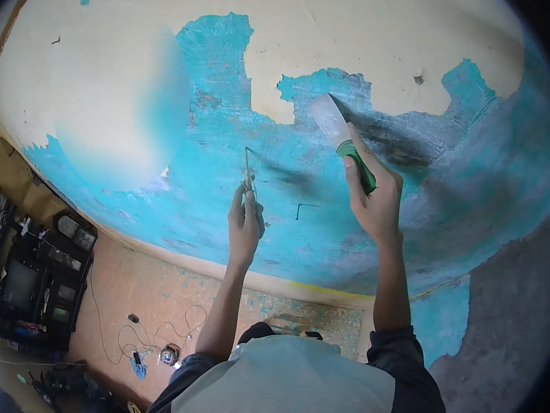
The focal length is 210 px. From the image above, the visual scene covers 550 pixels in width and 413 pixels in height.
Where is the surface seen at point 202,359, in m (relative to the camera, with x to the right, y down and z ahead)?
(-0.135, 0.297, 0.315)

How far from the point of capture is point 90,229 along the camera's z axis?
2.082 meters

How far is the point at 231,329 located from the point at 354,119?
446 mm

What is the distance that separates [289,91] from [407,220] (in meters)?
0.425

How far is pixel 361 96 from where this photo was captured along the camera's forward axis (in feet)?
0.843

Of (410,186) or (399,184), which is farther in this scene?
(410,186)

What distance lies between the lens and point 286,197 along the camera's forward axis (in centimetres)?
53.0

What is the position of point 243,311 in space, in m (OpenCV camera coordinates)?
(-0.291, 1.032, 1.877)

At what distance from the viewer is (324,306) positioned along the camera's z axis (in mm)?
1980

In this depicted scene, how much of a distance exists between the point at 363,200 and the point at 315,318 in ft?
6.572

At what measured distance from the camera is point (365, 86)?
24.1cm

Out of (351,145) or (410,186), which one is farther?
(410,186)

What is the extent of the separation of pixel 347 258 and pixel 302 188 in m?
0.456

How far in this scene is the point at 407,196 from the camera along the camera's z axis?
408 mm

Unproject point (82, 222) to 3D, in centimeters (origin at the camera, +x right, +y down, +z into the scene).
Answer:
(-276.1, 20.2, 209.7)

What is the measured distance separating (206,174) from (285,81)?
0.333 metres

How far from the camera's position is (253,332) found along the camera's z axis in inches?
33.32

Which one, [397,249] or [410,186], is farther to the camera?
[410,186]

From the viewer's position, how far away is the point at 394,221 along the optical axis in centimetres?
26.5

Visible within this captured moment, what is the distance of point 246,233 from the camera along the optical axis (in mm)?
363

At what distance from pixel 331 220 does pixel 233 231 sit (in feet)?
1.024
